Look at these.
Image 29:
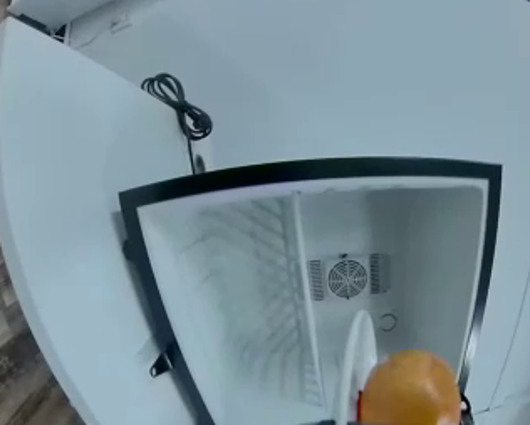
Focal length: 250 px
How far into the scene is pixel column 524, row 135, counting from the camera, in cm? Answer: 76.5 centimetres.
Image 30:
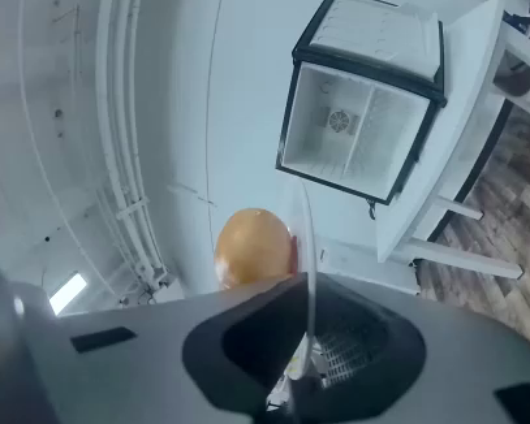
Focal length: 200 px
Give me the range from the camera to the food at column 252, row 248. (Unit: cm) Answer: 15.6 centimetres.
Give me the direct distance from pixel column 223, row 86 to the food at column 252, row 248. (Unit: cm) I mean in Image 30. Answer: 153.1 centimetres.
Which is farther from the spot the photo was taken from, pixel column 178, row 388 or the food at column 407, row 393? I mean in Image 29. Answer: Pixel column 178, row 388.
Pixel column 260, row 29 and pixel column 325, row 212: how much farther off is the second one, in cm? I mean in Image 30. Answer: 53.0 centimetres.
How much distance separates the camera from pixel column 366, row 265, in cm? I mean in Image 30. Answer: 147.1 centimetres.
